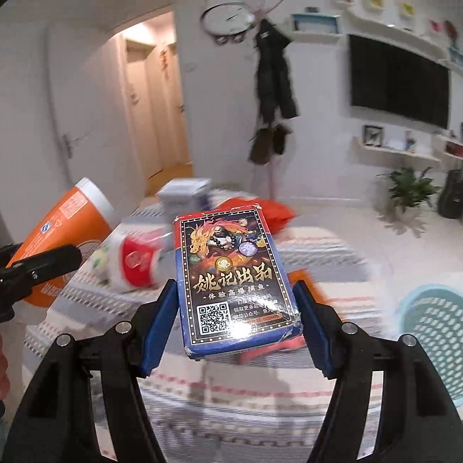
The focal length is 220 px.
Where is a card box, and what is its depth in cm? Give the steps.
Position in the image: (232, 281)
Edges: (177, 289), (283, 272)
Apparent span = sqrt((283 - 177)^2 + (289 - 272)^2) = 107 px
Actual span ≈ 5.5 cm
Distance from the camera = focal length * actual span / apparent span = 220 * 5.5 / 107 = 11.3 cm
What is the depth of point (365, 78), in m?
1.155
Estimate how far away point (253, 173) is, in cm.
184.2
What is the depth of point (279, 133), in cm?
137.5
